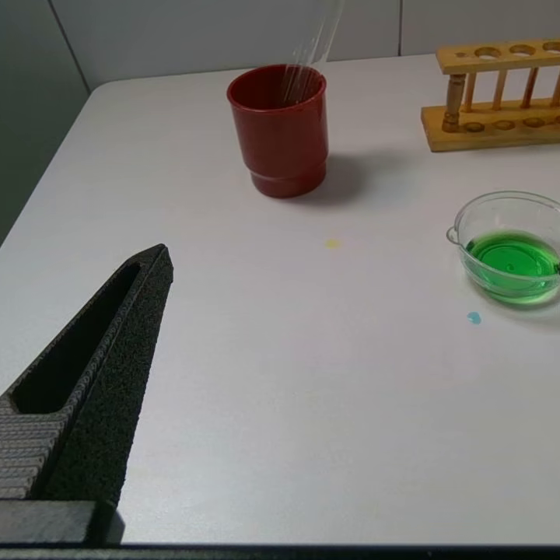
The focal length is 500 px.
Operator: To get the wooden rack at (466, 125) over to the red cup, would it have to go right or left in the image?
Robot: left
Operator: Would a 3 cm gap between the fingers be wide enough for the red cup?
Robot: no
